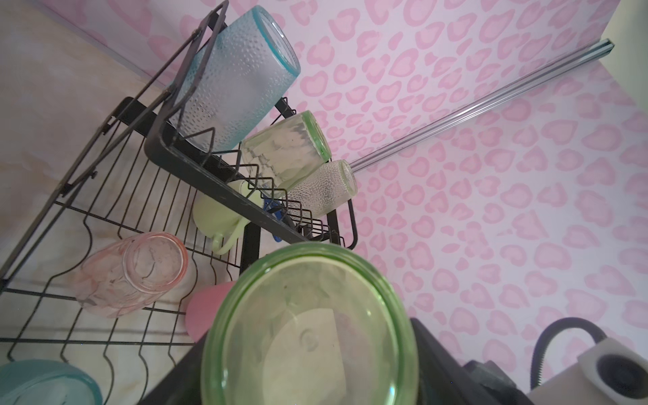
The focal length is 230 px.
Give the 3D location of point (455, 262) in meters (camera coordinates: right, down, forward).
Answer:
(0.434, 0.175, 0.702)

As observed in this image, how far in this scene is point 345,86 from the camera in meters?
0.600

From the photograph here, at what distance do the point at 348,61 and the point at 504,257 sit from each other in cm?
66.1

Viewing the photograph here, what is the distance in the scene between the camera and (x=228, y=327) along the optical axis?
70 millimetres

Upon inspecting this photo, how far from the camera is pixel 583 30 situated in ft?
1.952

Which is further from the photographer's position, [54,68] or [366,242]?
[366,242]

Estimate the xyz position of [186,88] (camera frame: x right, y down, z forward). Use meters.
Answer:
(-0.100, -0.083, 0.176)

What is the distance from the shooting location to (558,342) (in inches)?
22.04

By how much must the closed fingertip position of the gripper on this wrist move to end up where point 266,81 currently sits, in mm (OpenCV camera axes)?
(-41, -147, 98)

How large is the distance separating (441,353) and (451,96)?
82.2 centimetres

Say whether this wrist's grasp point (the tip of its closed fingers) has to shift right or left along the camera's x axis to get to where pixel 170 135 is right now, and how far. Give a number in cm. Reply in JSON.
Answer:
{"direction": "left", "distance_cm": 9.5}

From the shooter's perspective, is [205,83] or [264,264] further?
[205,83]

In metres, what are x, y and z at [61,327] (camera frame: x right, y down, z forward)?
(-0.272, 0.125, 0.242)

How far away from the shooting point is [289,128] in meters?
0.262

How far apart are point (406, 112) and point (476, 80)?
0.205m

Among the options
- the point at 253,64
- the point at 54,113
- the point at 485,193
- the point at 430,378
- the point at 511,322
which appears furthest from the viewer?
the point at 485,193

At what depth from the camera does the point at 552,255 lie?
60.1cm

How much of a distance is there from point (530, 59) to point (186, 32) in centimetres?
88.2

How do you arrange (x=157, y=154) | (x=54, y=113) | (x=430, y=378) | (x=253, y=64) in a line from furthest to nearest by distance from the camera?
(x=54, y=113)
(x=253, y=64)
(x=157, y=154)
(x=430, y=378)

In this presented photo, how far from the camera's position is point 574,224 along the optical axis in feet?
1.943

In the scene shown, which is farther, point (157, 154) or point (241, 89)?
point (241, 89)

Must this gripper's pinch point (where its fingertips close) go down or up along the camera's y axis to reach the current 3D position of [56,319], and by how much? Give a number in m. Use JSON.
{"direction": "down", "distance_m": 0.066}

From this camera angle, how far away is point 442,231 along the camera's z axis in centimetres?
73.8

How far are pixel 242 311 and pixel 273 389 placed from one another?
0.075 feet

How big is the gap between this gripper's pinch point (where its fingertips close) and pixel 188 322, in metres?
0.317

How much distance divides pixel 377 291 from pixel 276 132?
0.745ft

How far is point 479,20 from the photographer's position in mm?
521
